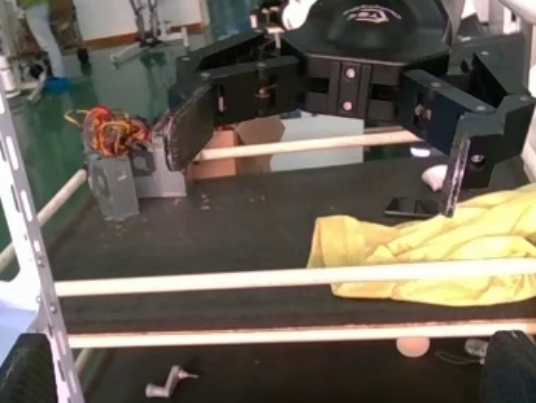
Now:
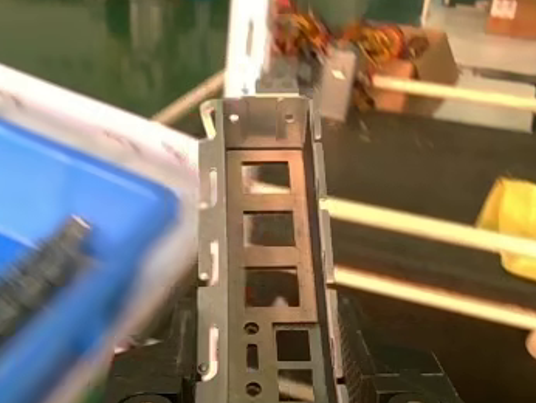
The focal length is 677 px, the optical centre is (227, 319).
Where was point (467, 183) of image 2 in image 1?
[297, 226]
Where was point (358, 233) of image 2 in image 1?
[208, 298]
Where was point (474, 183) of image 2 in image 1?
[304, 225]
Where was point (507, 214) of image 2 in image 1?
[328, 247]
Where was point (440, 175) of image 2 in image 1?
[273, 225]
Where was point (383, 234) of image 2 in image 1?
[224, 293]
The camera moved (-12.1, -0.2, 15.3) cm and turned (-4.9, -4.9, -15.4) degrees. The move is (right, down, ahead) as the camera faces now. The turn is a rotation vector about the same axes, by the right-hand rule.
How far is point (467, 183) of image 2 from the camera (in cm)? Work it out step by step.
Match in image 1: (297, 226)
Lens distortion: small
With the camera's turn undone = (297, 226) rotated by (4.9, 4.9, 15.4) degrees = (388, 196)
Parallax in x = 388 - 467 = -79 px
Pixels from centre = 388 - 227 = 161 px
Depth = (focal length * move right - pixels from centre * move ahead) / parallax = (677 * (-12.1) - 161 * 15.3) / (-79) = (-8191.7 - 2463.3) / (-79) = -10655 / (-79) = 134.9 cm
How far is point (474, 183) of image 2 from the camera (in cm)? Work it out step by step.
Match in image 1: (304, 225)
Lens distortion: small
With the camera's turn undone = (304, 225) rotated by (4.9, 4.9, 15.4) degrees = (395, 197)
Parallax in x = 395 - 474 = -79 px
Pixels from centre = 395 - 227 = 168 px
Depth = (focal length * move right - pixels from centre * move ahead) / parallax = (677 * (-12.1) - 168 * 15.3) / (-79) = (-8191.7 - 2570.4) / (-79) = -10762.1 / (-79) = 136.2 cm
